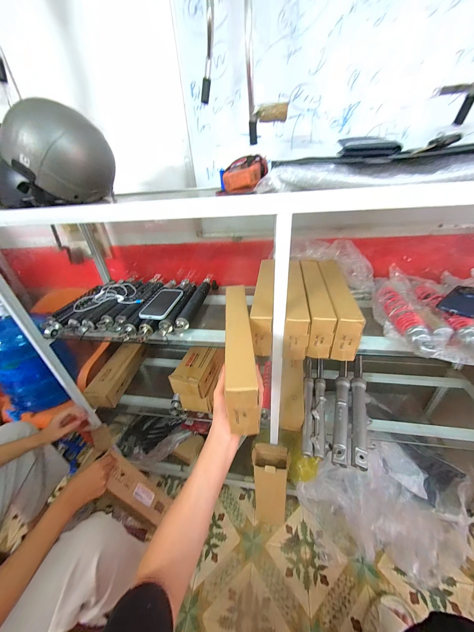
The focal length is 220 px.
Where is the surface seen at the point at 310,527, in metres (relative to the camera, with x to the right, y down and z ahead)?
(0.296, 0.849, 0.904)

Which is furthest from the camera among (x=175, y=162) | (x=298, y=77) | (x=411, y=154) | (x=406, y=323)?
(x=175, y=162)

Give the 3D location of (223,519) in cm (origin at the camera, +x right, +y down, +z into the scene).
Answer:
(-5.7, 84.9, 93.9)

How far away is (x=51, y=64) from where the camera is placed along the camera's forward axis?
650 millimetres

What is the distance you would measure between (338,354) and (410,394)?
0.777m

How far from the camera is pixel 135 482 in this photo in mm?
696

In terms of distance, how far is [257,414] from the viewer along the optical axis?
0.366 m

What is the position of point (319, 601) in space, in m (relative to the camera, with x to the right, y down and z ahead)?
(0.272, 0.945, 0.743)

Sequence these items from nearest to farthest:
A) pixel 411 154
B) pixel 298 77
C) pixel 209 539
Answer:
pixel 411 154, pixel 298 77, pixel 209 539

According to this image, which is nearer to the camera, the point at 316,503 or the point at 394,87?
the point at 394,87

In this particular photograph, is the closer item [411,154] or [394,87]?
[411,154]

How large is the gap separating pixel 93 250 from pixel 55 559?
89.3cm

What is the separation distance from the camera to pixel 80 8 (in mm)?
606

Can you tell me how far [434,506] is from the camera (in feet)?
2.509

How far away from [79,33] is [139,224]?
1.793 feet

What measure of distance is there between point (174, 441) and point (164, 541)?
0.724m

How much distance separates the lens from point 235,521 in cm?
93.4

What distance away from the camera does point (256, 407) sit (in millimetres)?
355

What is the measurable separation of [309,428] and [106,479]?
613 millimetres

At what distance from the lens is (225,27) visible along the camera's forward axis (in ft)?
1.869

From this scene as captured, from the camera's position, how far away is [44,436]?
0.678m

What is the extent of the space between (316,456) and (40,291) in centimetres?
129.6

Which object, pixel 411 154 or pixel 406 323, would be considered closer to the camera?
pixel 411 154
